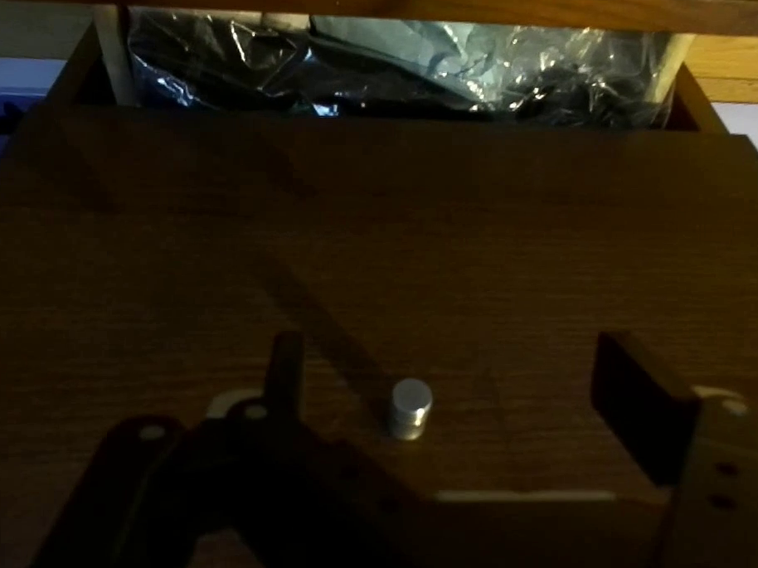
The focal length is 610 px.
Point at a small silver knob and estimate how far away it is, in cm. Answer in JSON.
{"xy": [412, 406], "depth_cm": 17.4}
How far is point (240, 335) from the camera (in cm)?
20.8
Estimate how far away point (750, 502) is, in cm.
8.6
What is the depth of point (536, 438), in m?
0.187
